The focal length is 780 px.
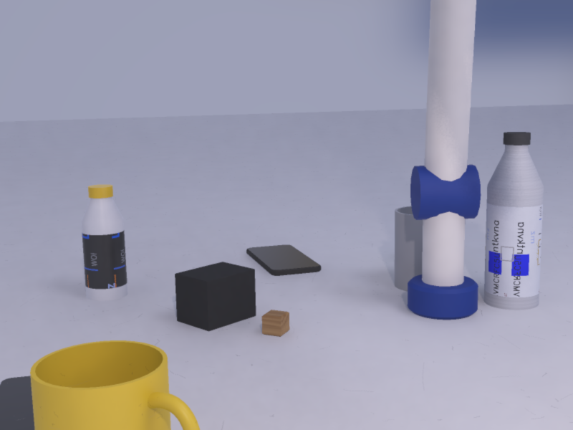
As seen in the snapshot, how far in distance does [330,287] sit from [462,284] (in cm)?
19.1

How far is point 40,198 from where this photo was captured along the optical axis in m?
1.79

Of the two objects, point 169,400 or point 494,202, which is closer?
point 169,400

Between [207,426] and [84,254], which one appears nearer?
[207,426]

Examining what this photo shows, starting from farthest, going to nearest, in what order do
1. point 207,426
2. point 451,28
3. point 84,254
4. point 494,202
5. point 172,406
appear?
point 84,254
point 494,202
point 451,28
point 207,426
point 172,406

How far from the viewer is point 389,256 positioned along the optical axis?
116.0 cm

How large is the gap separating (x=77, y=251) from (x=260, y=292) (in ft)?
1.29

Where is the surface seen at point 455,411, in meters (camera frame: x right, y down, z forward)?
(0.137, 0.160, 0.633)

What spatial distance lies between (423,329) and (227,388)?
249 millimetres

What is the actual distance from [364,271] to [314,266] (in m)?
0.07

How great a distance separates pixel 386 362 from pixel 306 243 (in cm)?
53.6

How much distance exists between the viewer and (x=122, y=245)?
968 millimetres

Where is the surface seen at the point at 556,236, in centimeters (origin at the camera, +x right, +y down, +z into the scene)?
(44.3, 3.6, 127.7)

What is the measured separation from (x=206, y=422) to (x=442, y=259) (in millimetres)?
360

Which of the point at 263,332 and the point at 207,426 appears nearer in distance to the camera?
the point at 207,426

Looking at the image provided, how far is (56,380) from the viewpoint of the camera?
534mm

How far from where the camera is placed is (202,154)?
2.69 metres

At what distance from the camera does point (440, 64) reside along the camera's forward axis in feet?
2.67

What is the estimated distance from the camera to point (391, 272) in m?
1.07

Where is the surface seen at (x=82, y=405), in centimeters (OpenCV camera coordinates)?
(-12.4, 11.5, 46.9)

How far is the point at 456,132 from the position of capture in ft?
2.73

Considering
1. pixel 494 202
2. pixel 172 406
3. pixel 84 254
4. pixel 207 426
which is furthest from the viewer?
pixel 84 254

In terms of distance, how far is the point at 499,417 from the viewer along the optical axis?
620 mm
